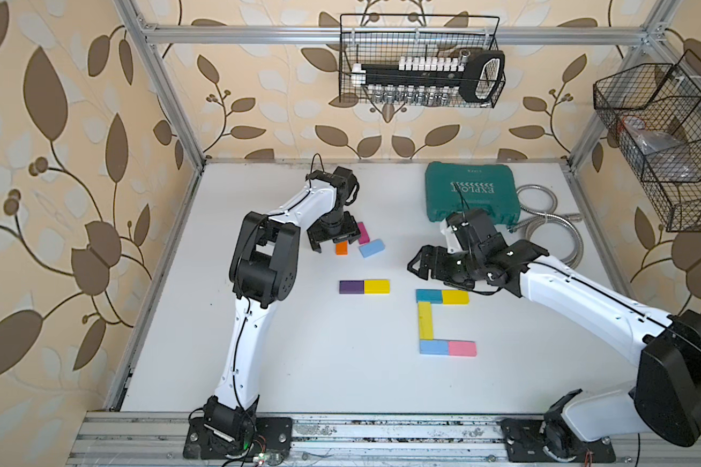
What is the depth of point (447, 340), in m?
0.861
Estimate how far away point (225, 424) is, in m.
0.649
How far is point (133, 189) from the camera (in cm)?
94.9
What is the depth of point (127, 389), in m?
0.821
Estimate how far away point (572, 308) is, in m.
0.524
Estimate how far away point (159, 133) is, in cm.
106.9
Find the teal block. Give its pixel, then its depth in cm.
(421, 296), 94.2 cm
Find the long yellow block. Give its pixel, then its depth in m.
(426, 308), 0.919 m
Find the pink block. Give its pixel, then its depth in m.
(457, 348), 0.852 m
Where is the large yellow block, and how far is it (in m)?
(378, 286), 0.950 m
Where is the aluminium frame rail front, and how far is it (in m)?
(105, 438), 0.766 m
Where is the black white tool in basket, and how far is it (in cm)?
(478, 75), 85.4 cm
